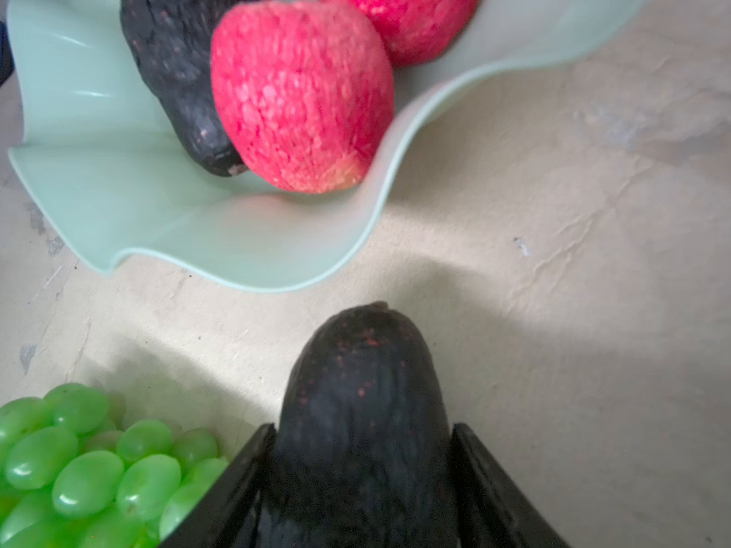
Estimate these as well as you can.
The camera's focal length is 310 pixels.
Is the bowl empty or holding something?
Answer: It is holding some red and black items.
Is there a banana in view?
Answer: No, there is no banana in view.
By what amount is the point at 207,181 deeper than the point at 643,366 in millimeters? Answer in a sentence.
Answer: The additional distance from the camera to the point at 207,181, beyond the point at 643,366, is 38 millimetres.
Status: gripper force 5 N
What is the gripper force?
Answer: The gripper force is 5 N.
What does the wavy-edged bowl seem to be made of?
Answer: It seems to be made of smooth plastic.
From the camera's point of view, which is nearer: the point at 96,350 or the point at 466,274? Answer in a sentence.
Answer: In this photo, of the point at 96,350 and the point at 466,274, the one closer to the camera is the point at 466,274.
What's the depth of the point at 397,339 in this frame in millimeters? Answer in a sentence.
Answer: From where the picture was taken, the point at 397,339 is about 83 millimetres away.
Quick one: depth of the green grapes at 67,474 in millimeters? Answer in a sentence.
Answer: The distance between the lens and the green grapes at 67,474 is 102 millimetres.
